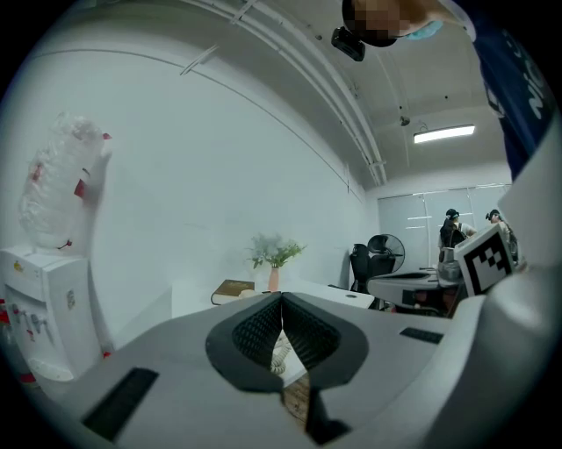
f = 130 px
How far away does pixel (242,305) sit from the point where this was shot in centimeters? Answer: 8.6 centimetres
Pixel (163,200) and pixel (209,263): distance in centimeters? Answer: 38.8 centimetres
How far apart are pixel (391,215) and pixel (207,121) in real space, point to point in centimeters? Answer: 349.9 centimetres
